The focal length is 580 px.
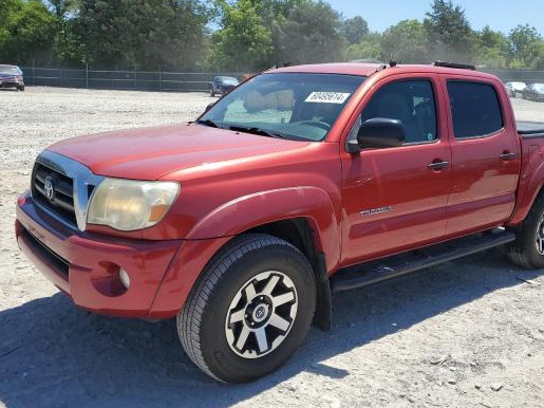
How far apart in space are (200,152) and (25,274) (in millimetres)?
2431

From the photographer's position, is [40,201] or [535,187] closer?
[40,201]

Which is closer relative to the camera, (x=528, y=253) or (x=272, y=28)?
(x=528, y=253)

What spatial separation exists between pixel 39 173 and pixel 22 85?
3998cm

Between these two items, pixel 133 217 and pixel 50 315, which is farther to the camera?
pixel 50 315

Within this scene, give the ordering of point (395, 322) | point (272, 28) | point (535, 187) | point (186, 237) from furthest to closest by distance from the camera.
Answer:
point (272, 28) → point (535, 187) → point (395, 322) → point (186, 237)

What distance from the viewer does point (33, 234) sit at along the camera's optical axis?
3632mm

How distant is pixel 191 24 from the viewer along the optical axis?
6271 centimetres

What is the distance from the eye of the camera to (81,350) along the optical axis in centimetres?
375

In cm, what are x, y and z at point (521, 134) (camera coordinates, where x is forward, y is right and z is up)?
(515, 225, 62)

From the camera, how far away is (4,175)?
8651 mm

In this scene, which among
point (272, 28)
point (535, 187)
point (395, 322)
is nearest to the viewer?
point (395, 322)

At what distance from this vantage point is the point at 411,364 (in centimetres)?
368

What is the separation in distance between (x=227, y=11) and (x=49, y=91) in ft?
118

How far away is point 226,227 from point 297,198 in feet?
1.66

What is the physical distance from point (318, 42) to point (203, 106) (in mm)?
39889

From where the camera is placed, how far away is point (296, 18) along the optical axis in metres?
67.3

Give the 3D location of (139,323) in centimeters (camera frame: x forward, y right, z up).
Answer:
(413, -93, -85)

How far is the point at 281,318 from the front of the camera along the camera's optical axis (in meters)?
3.46

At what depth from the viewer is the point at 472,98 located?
15.7 feet

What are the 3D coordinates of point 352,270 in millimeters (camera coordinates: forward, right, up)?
(4067, 566, -465)

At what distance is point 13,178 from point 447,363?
700cm

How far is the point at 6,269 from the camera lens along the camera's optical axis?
504 centimetres
